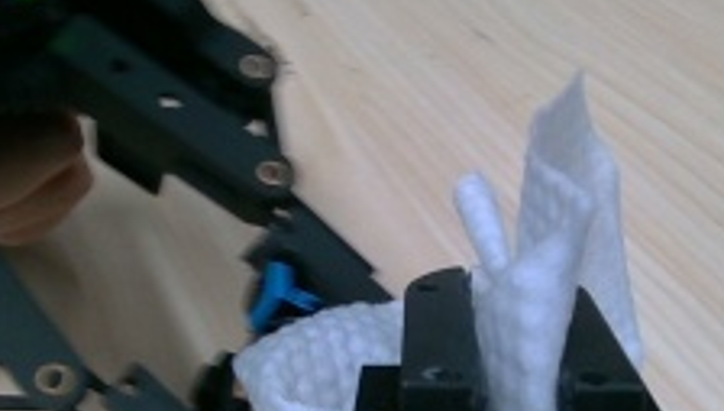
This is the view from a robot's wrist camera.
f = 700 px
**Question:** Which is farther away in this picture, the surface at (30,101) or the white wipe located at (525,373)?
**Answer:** surface at (30,101)

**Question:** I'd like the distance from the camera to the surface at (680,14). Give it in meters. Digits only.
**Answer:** 0.311

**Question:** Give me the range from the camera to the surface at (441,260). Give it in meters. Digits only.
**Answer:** 0.215

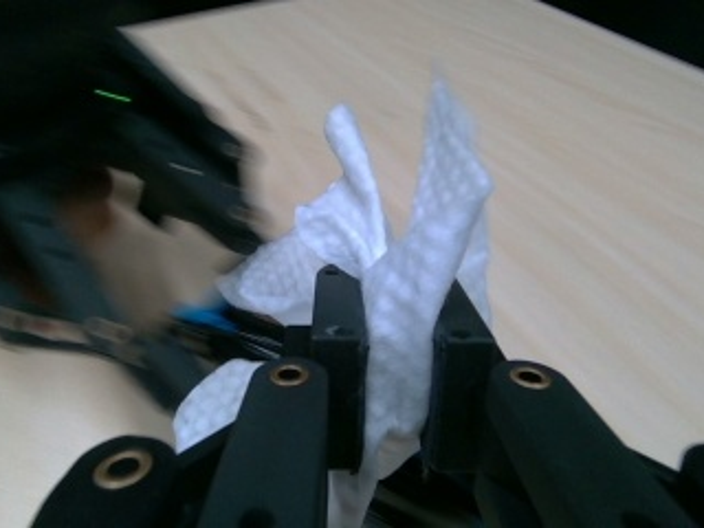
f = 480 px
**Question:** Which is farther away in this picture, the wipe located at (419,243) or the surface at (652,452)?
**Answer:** surface at (652,452)

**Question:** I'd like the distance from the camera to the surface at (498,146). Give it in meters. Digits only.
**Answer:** 0.302

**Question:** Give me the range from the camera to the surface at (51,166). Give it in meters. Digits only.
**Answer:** 0.125

